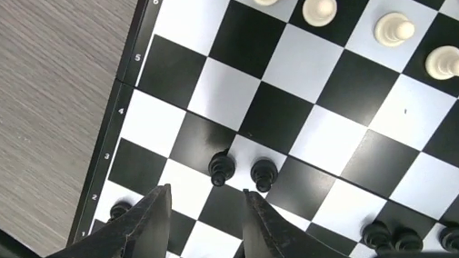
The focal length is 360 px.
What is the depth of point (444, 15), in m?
0.166
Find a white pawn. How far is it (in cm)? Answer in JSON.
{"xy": [447, 64], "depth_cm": 16.3}
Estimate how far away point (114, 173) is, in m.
0.224
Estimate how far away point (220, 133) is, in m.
0.204
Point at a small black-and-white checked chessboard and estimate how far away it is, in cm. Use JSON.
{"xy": [370, 139], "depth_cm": 19.2}
